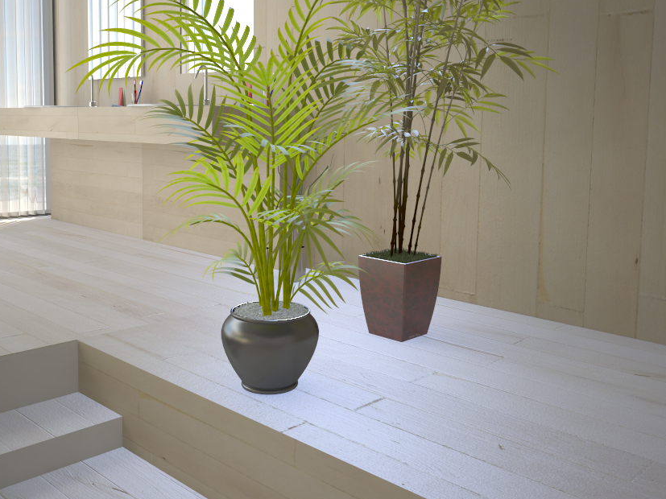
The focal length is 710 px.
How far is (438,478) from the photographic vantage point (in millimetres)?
1464

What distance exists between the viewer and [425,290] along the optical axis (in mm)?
2372

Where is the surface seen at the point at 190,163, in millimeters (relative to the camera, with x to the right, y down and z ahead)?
(-777, -468, 3864)

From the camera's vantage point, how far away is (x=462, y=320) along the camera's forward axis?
2621 millimetres

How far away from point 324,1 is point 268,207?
1790mm

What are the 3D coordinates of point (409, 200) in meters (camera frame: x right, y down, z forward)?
(0.33, -0.21, 3.03)

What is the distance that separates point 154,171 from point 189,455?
98.0 inches

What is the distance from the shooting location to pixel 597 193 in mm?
2460

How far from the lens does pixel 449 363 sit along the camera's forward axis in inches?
84.8

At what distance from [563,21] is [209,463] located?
1857 mm

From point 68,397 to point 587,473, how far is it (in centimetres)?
157

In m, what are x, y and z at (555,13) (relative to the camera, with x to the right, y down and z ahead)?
(0.79, -0.84, 2.48)

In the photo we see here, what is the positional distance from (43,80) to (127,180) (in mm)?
1316

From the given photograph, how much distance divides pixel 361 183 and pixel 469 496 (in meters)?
1.97

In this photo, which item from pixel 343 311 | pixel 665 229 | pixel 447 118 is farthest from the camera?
pixel 343 311

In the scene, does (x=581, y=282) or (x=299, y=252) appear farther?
(x=581, y=282)

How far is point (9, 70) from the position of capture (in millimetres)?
4814

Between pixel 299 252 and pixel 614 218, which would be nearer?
pixel 299 252

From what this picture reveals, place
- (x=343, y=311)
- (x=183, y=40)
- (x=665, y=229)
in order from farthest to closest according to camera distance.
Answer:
(x=343, y=311) → (x=665, y=229) → (x=183, y=40)

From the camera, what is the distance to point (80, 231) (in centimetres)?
455

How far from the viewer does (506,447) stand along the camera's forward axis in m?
1.61

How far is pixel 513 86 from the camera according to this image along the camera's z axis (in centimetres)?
263

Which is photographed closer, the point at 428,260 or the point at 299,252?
the point at 299,252
